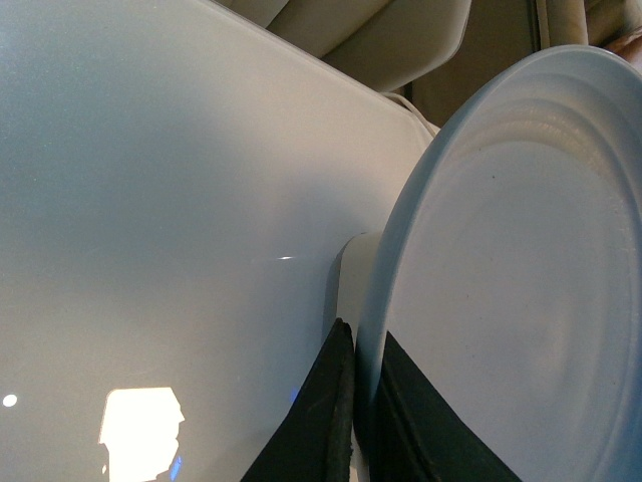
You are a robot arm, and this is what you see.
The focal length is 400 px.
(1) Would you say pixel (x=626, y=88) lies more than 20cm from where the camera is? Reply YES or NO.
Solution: NO
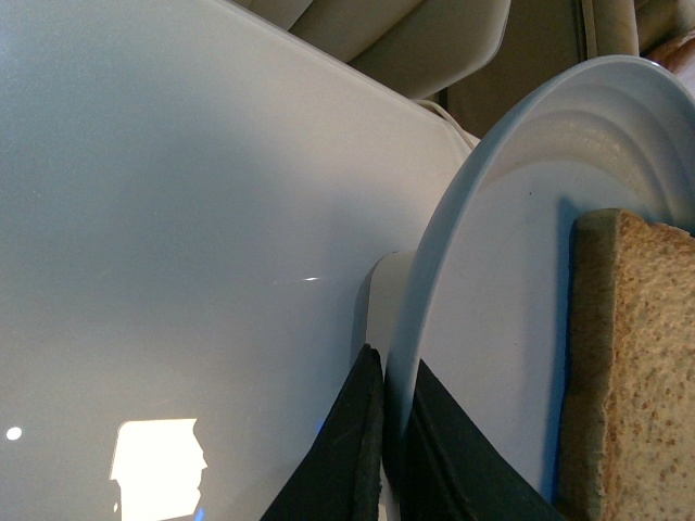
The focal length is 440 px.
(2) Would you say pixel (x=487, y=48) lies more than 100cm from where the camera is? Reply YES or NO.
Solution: NO
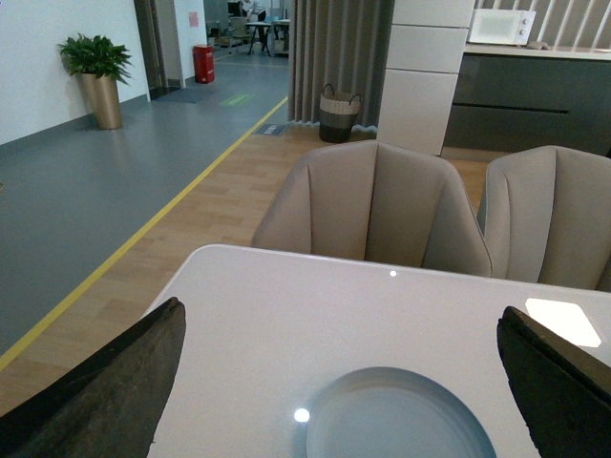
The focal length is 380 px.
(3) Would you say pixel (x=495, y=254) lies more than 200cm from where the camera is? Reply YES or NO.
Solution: NO
